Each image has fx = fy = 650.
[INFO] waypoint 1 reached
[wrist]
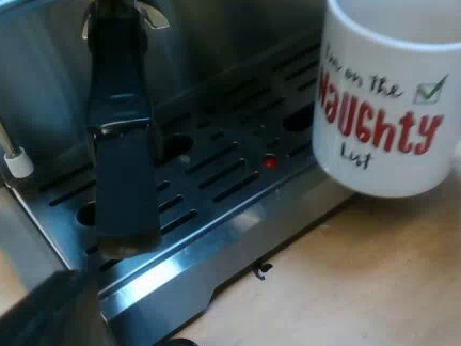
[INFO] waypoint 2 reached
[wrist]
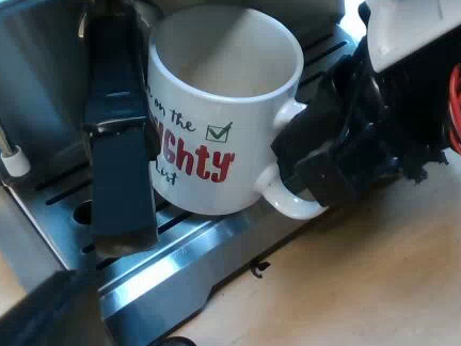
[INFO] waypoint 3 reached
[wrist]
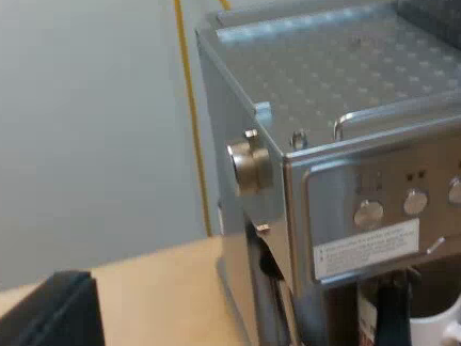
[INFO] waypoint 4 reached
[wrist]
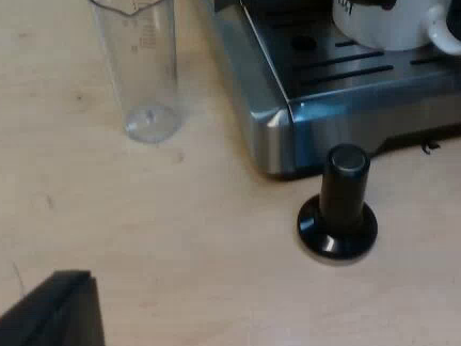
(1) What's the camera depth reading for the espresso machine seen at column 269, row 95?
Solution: 40.6 centimeters
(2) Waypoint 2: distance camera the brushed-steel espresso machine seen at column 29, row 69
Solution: 37.2 centimeters
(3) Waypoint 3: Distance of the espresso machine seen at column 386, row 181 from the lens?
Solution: 36.3 centimeters
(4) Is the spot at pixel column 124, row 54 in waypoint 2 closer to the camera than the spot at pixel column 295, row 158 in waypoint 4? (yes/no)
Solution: yes
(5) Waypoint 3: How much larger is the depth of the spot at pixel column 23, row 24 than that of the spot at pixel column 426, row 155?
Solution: 71.2 centimeters
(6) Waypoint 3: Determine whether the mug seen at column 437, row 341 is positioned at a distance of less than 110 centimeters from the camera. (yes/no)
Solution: yes
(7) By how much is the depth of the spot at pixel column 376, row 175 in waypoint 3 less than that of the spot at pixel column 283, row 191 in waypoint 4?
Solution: 6.5 centimeters
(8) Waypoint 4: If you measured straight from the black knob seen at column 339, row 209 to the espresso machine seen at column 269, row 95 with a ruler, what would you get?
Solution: 8.9 centimeters
